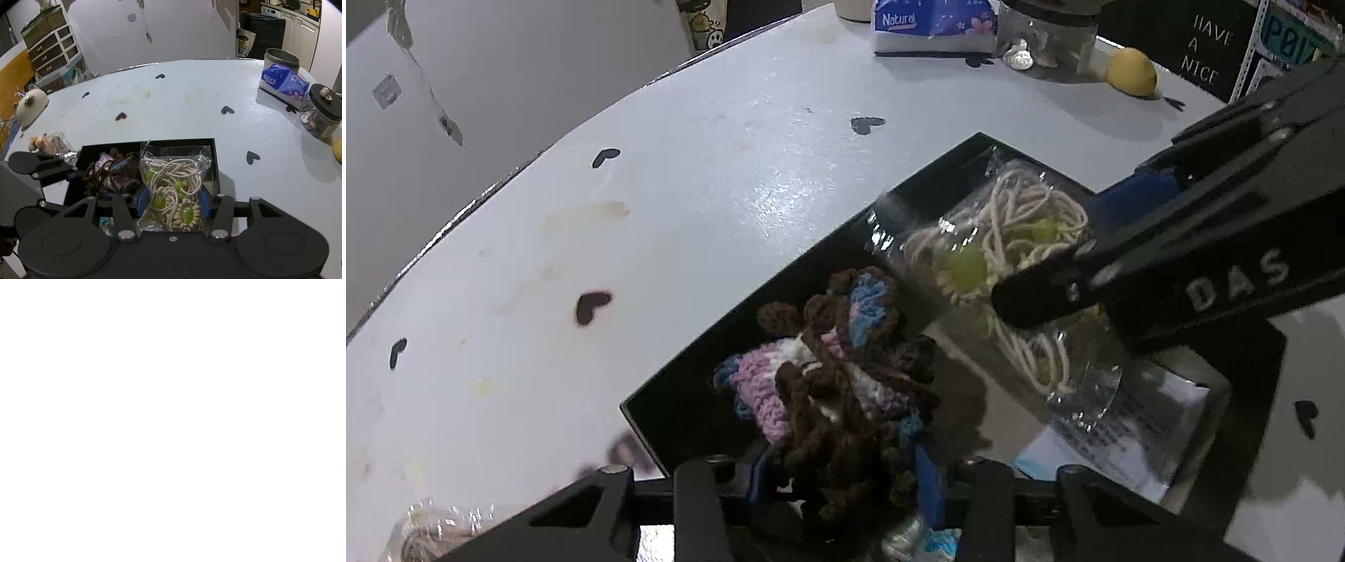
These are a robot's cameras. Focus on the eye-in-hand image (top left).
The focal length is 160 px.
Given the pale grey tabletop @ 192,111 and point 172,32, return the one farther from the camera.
That's point 172,32.

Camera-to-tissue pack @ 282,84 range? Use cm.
Estimated at 27.4 cm.

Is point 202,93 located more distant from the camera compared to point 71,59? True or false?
False

